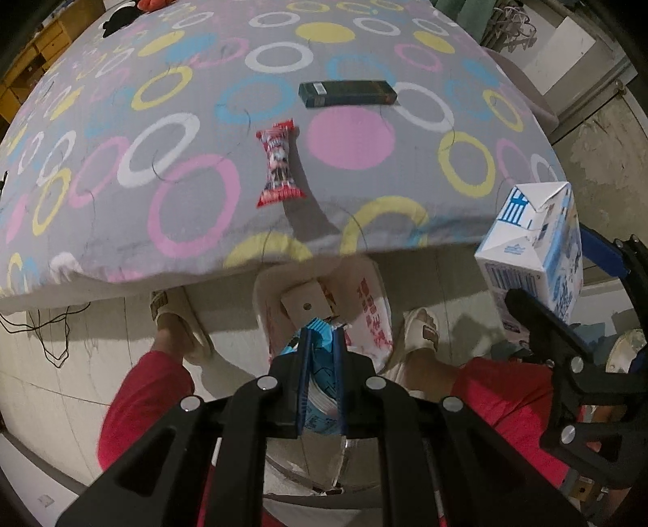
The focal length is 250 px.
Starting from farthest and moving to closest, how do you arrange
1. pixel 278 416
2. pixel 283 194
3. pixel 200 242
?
1. pixel 200 242
2. pixel 283 194
3. pixel 278 416

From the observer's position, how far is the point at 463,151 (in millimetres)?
255

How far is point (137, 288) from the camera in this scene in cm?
22.3

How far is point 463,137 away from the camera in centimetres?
26.2

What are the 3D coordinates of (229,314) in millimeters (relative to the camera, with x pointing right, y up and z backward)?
(-243, -109, -615)

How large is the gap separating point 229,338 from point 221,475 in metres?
0.62

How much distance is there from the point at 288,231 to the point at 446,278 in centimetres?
63.8

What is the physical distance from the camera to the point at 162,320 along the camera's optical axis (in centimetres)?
50.2

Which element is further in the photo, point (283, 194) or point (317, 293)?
point (317, 293)

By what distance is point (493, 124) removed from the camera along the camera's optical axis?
0.28 m

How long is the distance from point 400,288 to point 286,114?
558mm

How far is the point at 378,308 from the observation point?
0.46 metres

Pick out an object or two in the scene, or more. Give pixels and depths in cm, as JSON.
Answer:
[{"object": "blue snack wrapper", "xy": [321, 384], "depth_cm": 10.4}, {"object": "white plastic trash bag", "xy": [371, 307], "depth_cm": 48.9}, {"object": "dark green box", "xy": [348, 93], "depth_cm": 23.4}, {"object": "red candy wrapper", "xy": [280, 163], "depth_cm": 17.8}]

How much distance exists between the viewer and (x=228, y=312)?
0.62 metres

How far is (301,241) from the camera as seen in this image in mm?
229

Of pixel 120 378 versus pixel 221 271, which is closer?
pixel 221 271

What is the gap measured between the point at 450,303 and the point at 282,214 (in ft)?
2.17

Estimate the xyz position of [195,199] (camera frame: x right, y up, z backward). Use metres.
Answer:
(-0.119, 0.070, -0.207)
